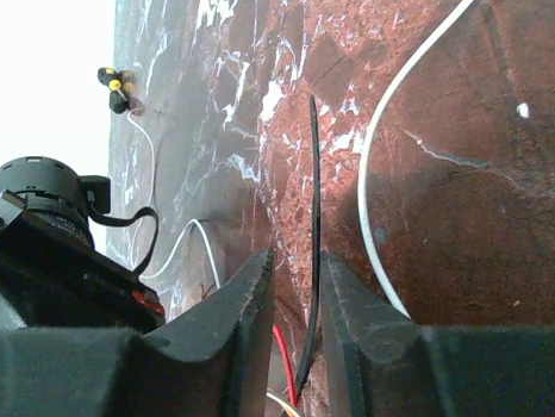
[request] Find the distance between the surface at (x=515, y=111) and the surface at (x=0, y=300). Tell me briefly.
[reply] The Euclidean distance from the surface at (x=515, y=111) to the surface at (x=0, y=300) measures 17.7 centimetres.
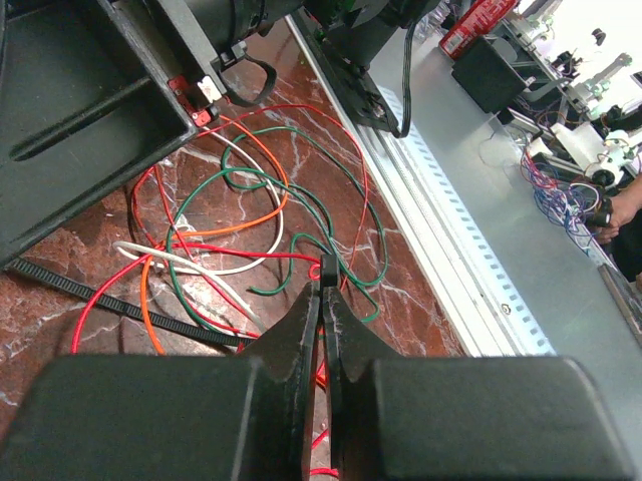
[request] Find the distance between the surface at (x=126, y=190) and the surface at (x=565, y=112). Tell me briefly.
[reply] The Euclidean distance from the surface at (x=126, y=190) to the surface at (x=565, y=112) measures 298.2 centimetres.
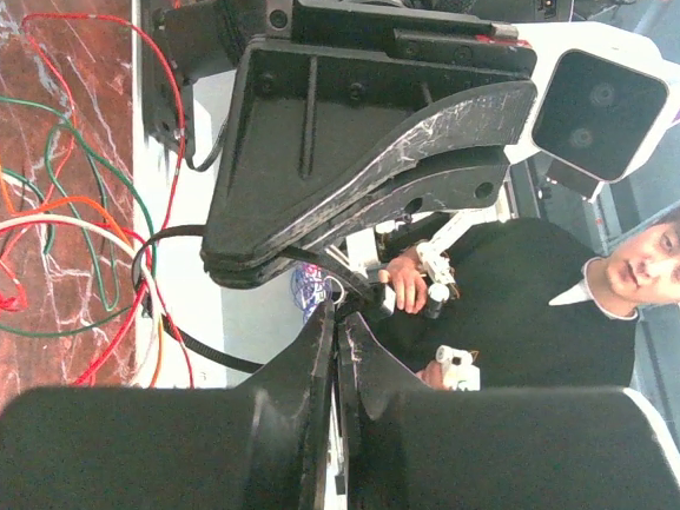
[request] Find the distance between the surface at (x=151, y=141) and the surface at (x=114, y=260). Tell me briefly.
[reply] The Euclidean distance from the surface at (x=151, y=141) to the surface at (x=114, y=260) measures 11.9 centimetres.
